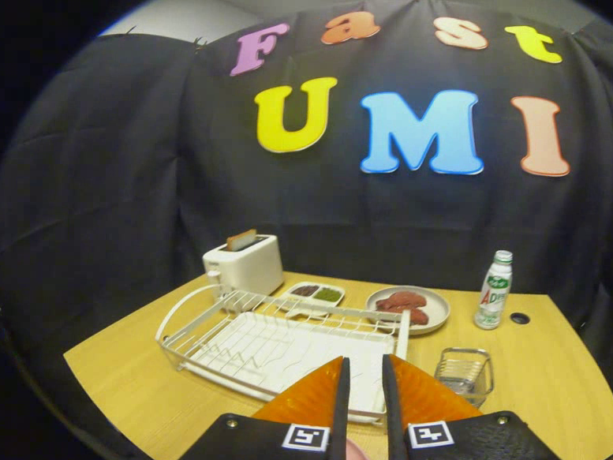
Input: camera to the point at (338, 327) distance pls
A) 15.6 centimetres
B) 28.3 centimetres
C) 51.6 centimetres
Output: C
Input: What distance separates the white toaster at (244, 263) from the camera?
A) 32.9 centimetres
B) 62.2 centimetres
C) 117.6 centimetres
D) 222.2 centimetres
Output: B
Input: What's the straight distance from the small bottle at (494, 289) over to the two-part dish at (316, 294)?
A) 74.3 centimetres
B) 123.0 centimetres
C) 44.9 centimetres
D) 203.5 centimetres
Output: C
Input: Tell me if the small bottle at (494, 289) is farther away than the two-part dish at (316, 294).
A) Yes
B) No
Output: B
